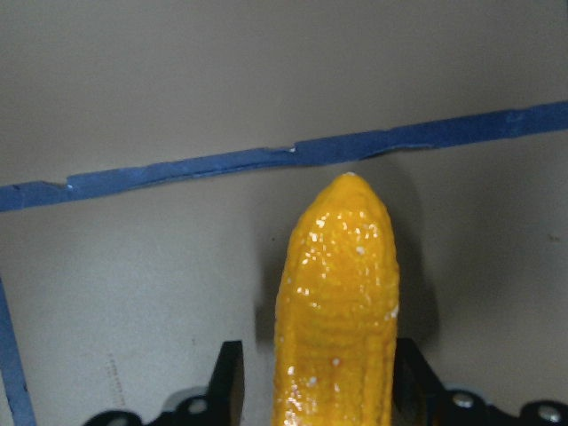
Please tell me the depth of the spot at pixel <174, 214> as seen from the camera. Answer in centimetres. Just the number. 16.0
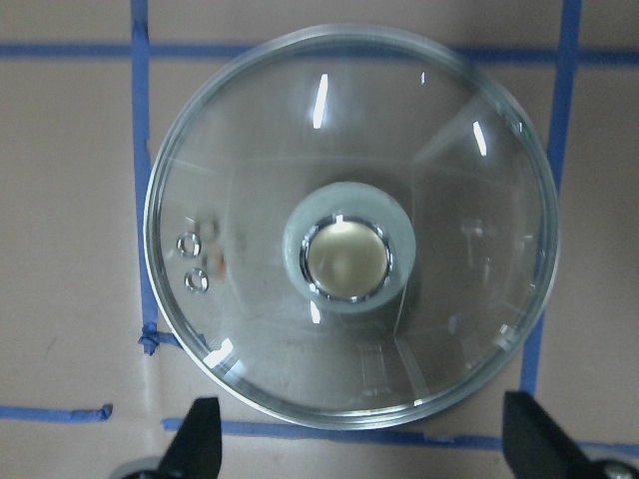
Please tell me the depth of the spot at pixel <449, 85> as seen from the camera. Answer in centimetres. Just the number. 25.6
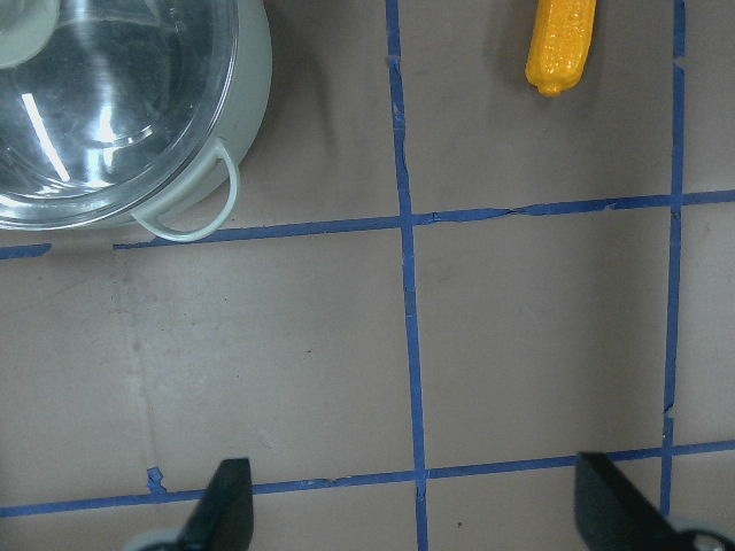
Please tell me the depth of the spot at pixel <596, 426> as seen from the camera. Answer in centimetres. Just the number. 50.0
